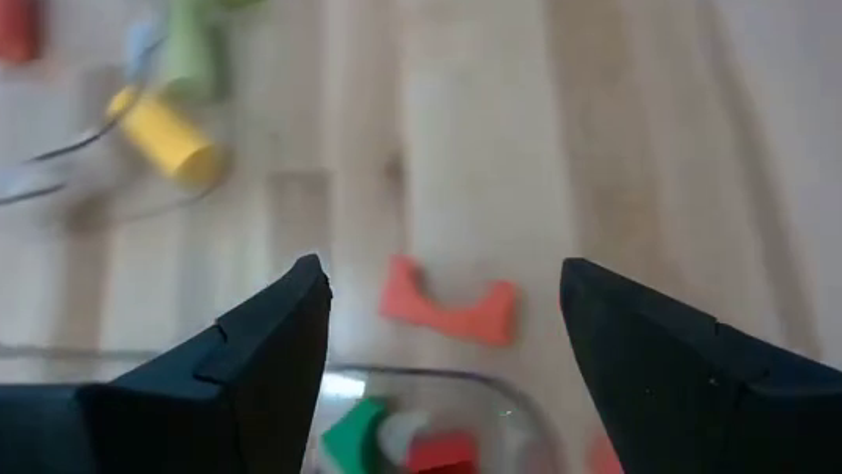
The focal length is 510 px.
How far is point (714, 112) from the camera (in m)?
0.28
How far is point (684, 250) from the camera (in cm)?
26.0
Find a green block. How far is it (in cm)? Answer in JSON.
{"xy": [350, 437], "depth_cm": 22.0}
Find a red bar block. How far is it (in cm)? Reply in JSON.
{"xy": [5, 36], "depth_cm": 31.1}
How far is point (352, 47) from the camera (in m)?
0.31
